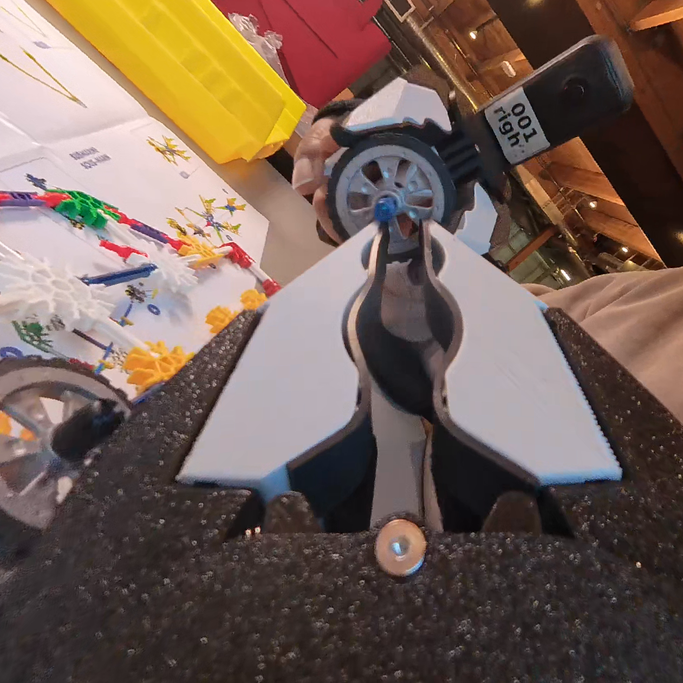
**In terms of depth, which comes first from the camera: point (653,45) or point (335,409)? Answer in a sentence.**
Of point (653,45) and point (335,409), the shallower in depth is point (335,409).

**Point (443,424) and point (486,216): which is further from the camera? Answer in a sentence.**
Looking at point (443,424) and point (486,216), the one further back is point (486,216).

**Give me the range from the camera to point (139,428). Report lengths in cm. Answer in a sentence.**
The z-distance from the camera to point (139,428) is 8.0 cm.

